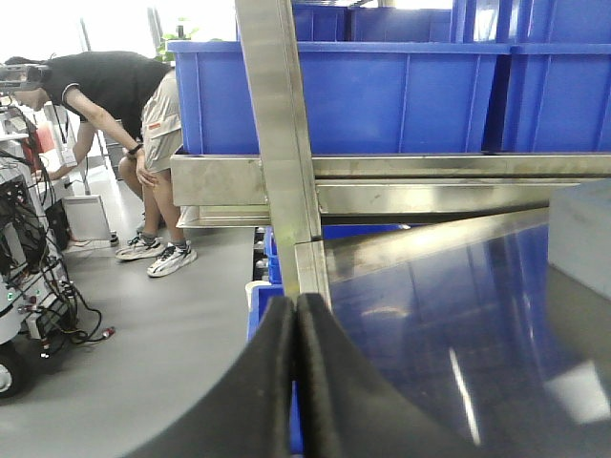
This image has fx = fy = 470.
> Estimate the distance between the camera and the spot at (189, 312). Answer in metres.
Approx. 1.975 meters.
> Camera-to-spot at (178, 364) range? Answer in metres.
Approx. 1.671 meters.
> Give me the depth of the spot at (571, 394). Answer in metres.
Approx. 0.314 meters.
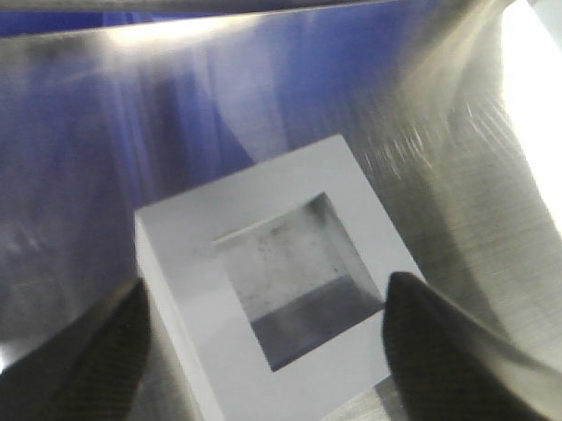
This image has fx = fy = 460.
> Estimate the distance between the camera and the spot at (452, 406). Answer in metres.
Approx. 0.094 meters.
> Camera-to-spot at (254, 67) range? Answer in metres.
Approx. 0.301 meters.
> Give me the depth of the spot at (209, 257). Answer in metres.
Approx. 0.168 meters.
